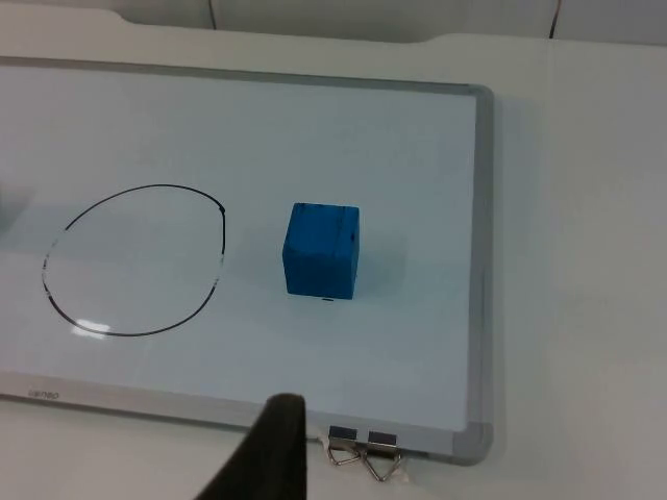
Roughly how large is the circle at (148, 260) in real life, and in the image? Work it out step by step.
Actual size: about 14.2 cm
Edge pixels: (44, 260), (222, 260)
Size in the image = 222 - 44 = 178 px
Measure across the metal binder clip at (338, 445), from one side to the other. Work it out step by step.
Actual size: about 1.8 cm
Edge pixels: (327, 445), (355, 445)
Size in the image = 355 - 327 = 28 px
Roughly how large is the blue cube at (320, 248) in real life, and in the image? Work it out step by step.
Actual size: about 6.7 cm
Edge pixels: (317, 295), (324, 205)
Size in the image = sqrt((324 - 317)^2 + (295 - 205)^2) = 90 px
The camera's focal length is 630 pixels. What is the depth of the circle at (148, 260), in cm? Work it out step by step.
Depth = focal length * actual size / size in the image = 630 * 14.2 / 178 = 50.3 cm
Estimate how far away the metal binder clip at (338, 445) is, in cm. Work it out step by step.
Depth = focal length * actual size / size in the image = 630 * 1.8 / 28 = 40.5 cm
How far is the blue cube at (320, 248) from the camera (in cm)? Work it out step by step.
Depth = focal length * actual size / size in the image = 630 * 6.7 / 90 = 46.9 cm
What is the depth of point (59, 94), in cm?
65.9
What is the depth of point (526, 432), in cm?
40.4
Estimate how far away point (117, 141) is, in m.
0.604
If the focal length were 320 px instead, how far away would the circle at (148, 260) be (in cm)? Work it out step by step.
Depth = focal length * actual size / size in the image = 320 * 14.2 / 178 = 25.5 cm
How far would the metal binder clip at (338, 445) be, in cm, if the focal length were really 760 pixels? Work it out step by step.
Depth = focal length * actual size / size in the image = 760 * 1.8 / 28 = 48.9 cm
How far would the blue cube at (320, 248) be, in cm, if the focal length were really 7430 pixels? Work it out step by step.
Depth = focal length * actual size / size in the image = 7430 * 6.7 / 90 = 553.1 cm
